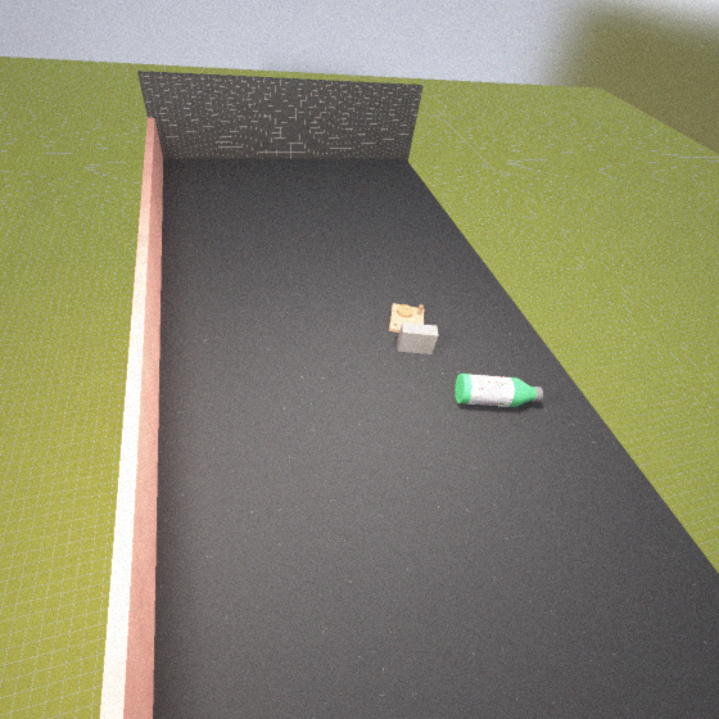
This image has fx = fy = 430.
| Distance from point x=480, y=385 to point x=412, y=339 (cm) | 17 cm |
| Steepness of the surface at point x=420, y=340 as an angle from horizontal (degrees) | 89 degrees |
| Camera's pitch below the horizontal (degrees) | 47 degrees |
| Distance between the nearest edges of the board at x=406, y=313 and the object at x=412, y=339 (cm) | 2 cm |
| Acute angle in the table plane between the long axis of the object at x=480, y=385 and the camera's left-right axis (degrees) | 0 degrees |
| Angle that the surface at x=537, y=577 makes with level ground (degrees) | 0 degrees |
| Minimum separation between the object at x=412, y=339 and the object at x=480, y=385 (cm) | 9 cm |
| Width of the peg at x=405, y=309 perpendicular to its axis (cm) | 4 cm |
